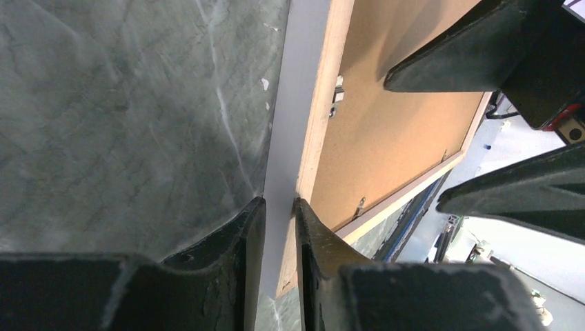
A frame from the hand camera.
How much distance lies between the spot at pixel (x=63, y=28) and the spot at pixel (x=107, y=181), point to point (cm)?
Approx. 4.5 centimeters
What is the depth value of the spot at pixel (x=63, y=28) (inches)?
Approx. 2.8 inches
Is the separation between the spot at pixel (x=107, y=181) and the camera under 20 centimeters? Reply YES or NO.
YES
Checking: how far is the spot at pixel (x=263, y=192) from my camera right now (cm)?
Approx. 15.8 centimeters
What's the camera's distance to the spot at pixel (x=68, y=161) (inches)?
Approx. 3.3 inches
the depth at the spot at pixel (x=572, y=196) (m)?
Approx. 0.115 meters
